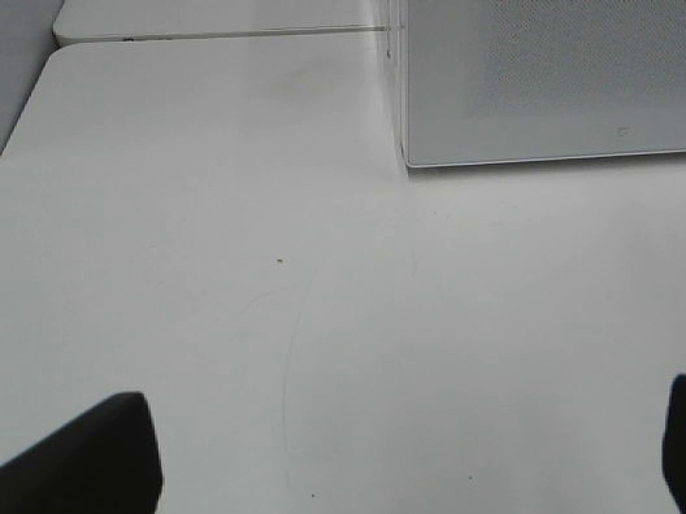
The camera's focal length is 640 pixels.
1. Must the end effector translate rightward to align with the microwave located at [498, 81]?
yes
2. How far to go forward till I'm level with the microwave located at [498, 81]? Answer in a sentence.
The along-axis distance from the fingertips to the microwave located at [498, 81] works out to 39.2 centimeters.
